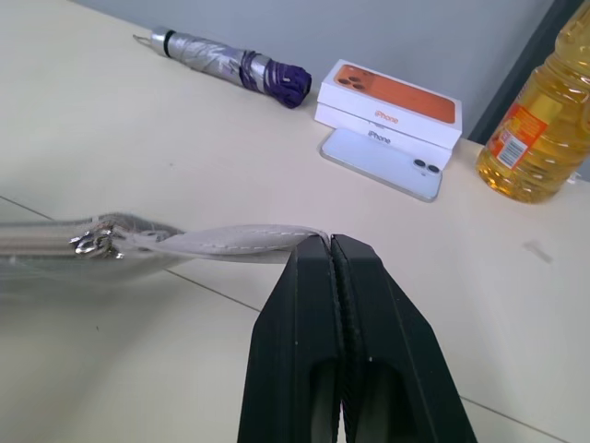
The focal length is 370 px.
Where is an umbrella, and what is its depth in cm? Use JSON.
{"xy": [221, 57], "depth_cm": 51.6}
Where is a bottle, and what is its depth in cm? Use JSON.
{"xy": [539, 128], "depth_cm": 40.9}
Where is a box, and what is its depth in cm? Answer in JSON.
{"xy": [393, 101], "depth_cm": 47.2}
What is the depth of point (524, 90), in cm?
42.8
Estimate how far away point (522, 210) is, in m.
0.454
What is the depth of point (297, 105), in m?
0.521
